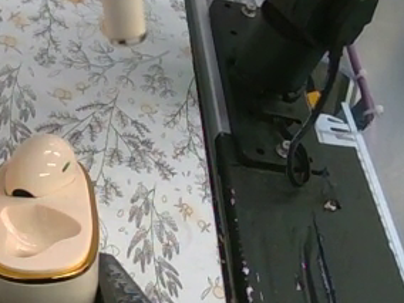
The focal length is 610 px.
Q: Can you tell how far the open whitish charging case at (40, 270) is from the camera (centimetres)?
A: 10.3 centimetres
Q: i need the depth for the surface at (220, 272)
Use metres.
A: 0.419 metres
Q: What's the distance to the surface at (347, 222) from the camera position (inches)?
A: 19.0 inches
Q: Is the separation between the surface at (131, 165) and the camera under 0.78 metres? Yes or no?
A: yes
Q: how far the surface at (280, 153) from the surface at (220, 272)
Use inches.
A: 4.8 inches
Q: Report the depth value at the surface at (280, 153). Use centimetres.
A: 49.8 centimetres
